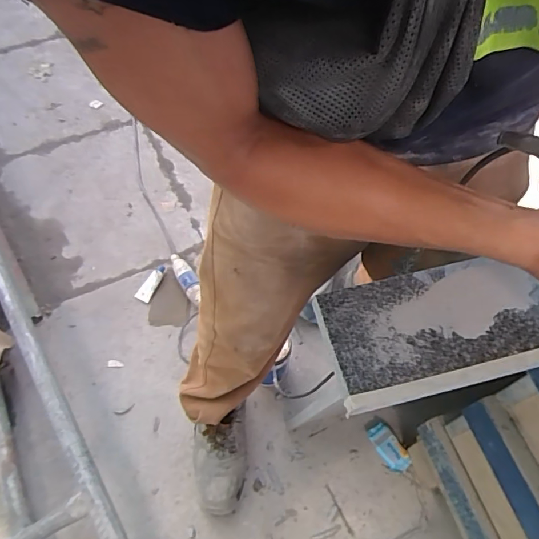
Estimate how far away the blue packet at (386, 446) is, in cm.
101.5
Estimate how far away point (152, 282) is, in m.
1.228
